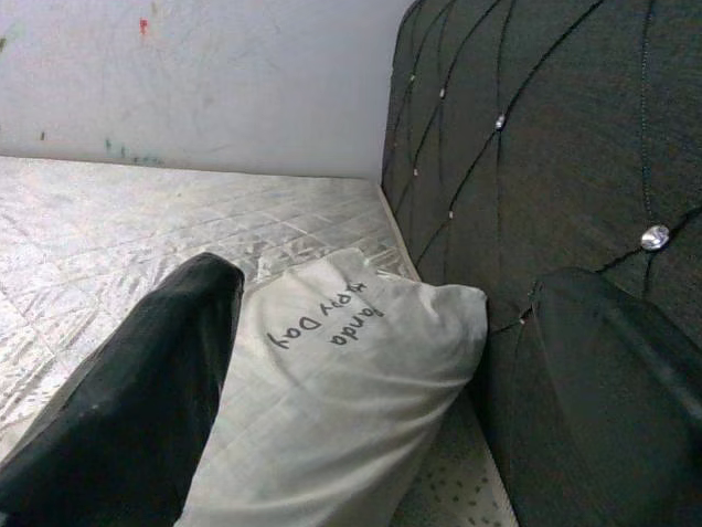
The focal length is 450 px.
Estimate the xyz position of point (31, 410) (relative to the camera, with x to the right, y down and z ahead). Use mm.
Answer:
(-389, 179, 552)

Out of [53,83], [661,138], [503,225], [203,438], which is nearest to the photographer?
[203,438]

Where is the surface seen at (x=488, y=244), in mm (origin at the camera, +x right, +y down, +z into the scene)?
(177, -25, 576)

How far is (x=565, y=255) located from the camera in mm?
408

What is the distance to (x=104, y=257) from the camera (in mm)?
872

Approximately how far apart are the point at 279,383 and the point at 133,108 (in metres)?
1.195

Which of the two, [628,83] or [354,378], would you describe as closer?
[628,83]

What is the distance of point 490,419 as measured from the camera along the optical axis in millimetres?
542

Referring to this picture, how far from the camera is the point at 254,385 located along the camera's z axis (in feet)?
1.294

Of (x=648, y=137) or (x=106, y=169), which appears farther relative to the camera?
(x=106, y=169)

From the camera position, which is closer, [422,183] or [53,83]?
[422,183]

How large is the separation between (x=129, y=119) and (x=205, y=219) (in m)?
0.499

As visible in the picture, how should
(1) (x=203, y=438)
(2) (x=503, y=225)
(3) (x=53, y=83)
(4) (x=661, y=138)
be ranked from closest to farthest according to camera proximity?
(1) (x=203, y=438) → (4) (x=661, y=138) → (2) (x=503, y=225) → (3) (x=53, y=83)

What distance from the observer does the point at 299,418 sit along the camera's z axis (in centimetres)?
37.8

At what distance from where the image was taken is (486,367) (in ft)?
1.856

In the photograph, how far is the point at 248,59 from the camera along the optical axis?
1243 mm

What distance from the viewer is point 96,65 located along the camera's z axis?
4.069 ft

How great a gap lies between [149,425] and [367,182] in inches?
52.40

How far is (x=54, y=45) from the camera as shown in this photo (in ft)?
3.986

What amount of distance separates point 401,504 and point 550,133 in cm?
41.1

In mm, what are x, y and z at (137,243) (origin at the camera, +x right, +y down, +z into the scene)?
(-444, -42, 935)

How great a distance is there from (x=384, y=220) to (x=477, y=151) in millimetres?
523

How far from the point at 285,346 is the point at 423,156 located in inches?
23.00
